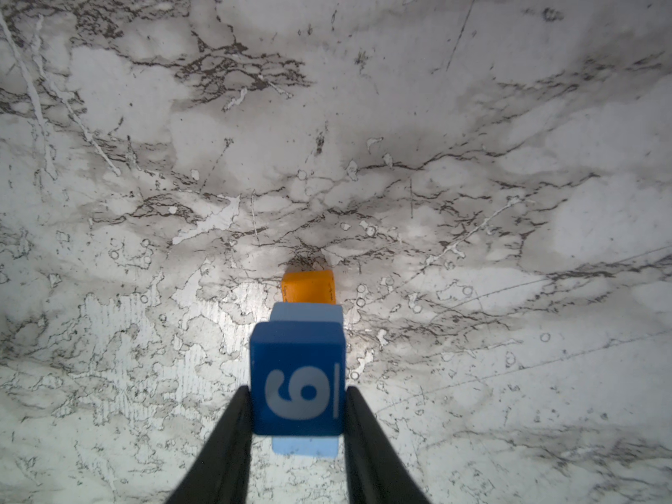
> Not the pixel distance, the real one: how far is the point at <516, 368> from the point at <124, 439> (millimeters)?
About 269 mm
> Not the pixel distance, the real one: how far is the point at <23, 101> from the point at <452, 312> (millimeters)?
About 265 mm
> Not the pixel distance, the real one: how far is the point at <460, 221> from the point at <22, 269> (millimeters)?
About 266 mm
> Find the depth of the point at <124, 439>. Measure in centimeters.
About 19.1 cm
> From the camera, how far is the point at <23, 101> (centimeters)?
About 13.0 cm
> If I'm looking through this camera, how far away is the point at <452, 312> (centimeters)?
About 17.5 cm
